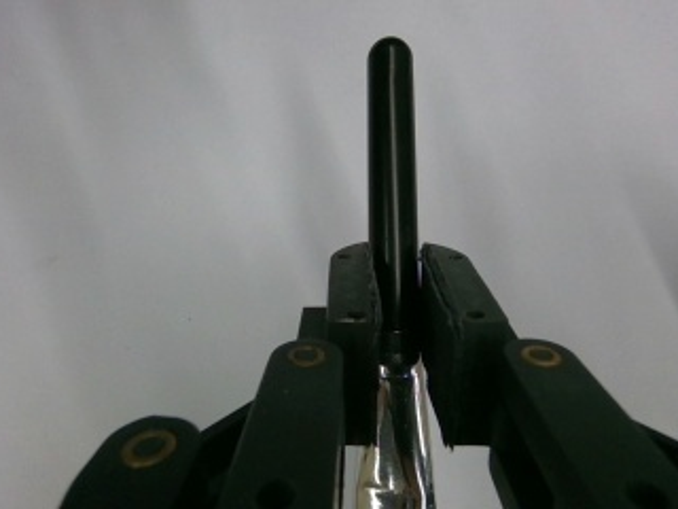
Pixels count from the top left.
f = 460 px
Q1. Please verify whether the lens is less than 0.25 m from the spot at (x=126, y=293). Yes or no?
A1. yes

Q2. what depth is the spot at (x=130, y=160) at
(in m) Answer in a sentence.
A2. It's 0.175 m away.

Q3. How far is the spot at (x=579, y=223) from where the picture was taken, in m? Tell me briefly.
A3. Looks like 0.184 m.

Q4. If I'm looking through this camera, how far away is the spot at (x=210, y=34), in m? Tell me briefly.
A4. Depth: 0.185 m.

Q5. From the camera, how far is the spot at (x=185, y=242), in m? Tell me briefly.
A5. 0.171 m or so.

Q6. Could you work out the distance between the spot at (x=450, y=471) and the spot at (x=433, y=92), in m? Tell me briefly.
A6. ~0.148 m

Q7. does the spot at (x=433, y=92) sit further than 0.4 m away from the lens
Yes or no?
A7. no

